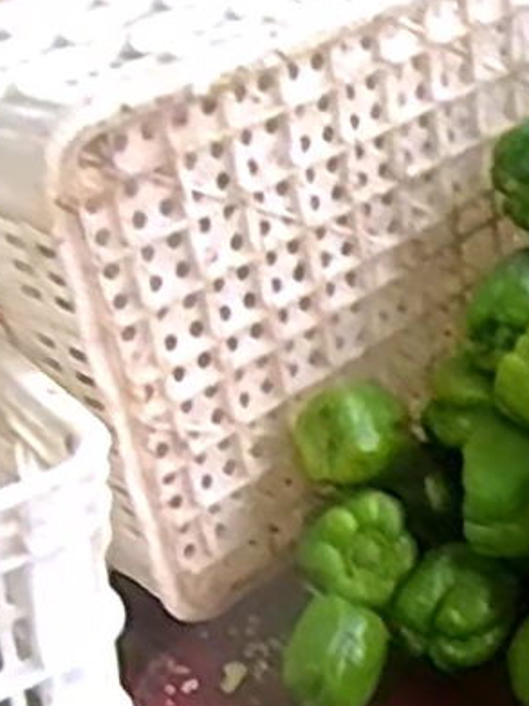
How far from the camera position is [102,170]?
646 millimetres

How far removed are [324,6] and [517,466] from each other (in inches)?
12.32

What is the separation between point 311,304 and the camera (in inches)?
30.64

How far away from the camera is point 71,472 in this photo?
22.65 inches

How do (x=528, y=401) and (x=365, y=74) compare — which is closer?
(x=528, y=401)

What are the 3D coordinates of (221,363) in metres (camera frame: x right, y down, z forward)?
(-0.026, 0.007, 0.736)

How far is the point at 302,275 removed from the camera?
30.20 inches

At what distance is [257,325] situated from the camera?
751 millimetres

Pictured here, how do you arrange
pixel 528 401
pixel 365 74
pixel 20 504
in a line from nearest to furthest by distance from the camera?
pixel 20 504, pixel 528 401, pixel 365 74

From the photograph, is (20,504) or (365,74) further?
(365,74)

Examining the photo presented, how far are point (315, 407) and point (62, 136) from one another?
24.0 cm

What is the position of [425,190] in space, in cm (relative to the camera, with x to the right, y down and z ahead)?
(10.9, -10.9, 82.8)

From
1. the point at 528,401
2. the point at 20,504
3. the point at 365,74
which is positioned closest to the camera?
the point at 20,504

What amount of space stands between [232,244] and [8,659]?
10.60 inches

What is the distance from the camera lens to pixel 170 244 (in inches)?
27.26

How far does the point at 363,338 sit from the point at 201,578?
19.2 cm

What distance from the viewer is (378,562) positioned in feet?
2.392

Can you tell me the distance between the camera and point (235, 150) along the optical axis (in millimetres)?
707

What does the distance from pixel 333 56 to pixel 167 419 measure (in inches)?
9.36

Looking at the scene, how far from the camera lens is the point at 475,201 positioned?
862 mm

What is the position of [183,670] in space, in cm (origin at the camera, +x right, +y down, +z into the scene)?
(-5.1, 19.9, 75.4)
